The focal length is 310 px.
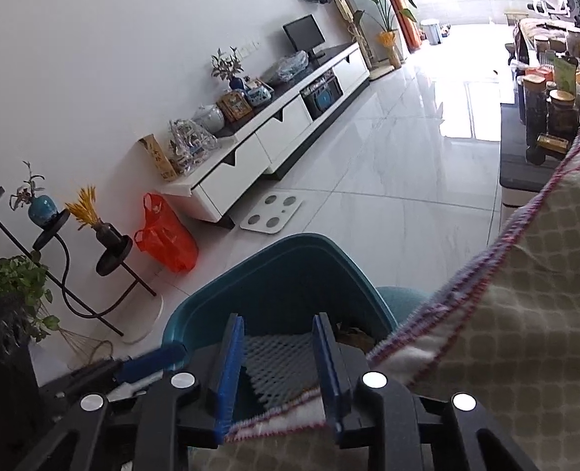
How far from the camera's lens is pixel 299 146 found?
191.4cm

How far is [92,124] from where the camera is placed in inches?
49.87

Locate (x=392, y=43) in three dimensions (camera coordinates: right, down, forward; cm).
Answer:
(101.7, -187.0, 242.5)

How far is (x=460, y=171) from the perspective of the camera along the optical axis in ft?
4.16

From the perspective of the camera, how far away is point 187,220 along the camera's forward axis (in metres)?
1.71

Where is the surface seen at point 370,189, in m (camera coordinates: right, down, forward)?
(0.389, -0.224, 1.437)

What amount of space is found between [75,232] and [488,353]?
162.7 centimetres

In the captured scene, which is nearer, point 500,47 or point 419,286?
point 419,286

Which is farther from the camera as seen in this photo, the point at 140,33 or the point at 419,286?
the point at 140,33

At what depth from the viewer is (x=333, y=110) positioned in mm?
2124

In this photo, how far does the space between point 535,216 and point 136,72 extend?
6.005 feet

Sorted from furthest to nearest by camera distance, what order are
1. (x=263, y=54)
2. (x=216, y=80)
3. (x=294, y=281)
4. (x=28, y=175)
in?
(x=263, y=54) > (x=216, y=80) > (x=28, y=175) > (x=294, y=281)

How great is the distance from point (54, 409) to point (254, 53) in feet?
7.57

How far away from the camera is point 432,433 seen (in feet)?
0.21

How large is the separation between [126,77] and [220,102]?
59.3cm

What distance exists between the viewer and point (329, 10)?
7.915 feet

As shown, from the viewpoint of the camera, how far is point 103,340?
138.2 cm

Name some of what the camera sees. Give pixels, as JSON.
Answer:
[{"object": "foam net", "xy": [275, 365]}]
